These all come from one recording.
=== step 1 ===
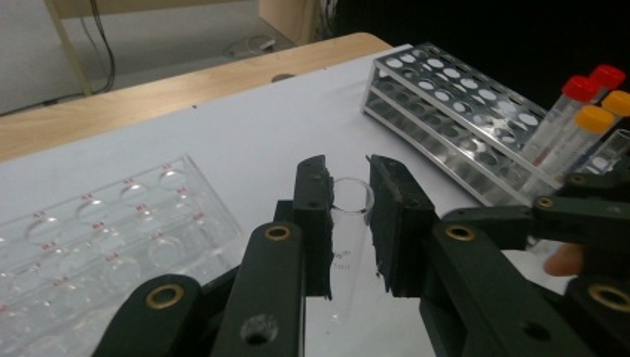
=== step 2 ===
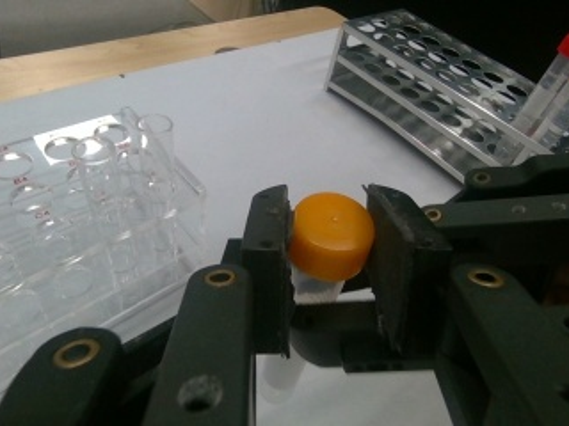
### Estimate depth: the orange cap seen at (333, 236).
3.8 inches

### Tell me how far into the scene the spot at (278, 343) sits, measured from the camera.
3.2 inches

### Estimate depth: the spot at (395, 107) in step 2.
14.9 inches

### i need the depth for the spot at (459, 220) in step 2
4.7 inches

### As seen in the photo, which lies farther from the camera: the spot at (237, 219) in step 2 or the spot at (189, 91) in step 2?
The spot at (189, 91) in step 2

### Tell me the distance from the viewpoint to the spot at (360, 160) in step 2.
13.6 inches

